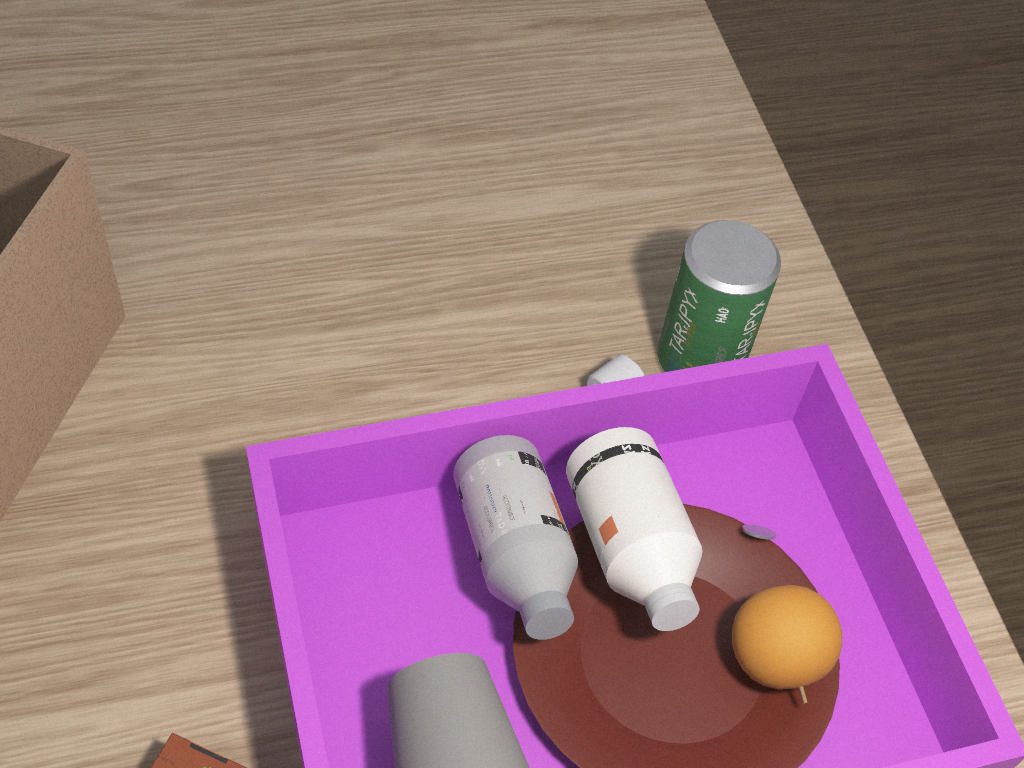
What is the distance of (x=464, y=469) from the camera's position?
35.07 inches

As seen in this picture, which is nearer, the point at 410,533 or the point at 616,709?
the point at 616,709

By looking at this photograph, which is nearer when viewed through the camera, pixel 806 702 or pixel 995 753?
pixel 995 753

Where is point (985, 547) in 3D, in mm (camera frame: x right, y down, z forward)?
(689, 238, 1997)

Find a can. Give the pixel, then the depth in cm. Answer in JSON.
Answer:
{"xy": [718, 295], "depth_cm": 91.5}

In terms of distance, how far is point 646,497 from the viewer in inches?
33.32

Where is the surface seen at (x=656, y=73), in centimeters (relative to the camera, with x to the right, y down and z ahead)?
(12.7, -27.3, 120.6)

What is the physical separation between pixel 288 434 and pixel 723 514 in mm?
305

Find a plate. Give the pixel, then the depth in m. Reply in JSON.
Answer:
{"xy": [674, 677], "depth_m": 0.868}

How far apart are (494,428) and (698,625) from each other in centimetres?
18.4

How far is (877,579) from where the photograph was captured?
905 mm

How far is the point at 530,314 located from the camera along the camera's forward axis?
1038 millimetres

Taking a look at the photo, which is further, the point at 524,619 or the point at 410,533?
the point at 410,533

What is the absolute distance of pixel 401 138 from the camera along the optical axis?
1136 mm

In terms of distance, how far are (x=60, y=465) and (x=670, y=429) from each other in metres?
0.419

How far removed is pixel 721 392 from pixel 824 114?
1700 mm

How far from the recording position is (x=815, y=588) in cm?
89.6

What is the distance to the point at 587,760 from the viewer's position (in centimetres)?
81.8

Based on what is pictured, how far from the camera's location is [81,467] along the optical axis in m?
0.931
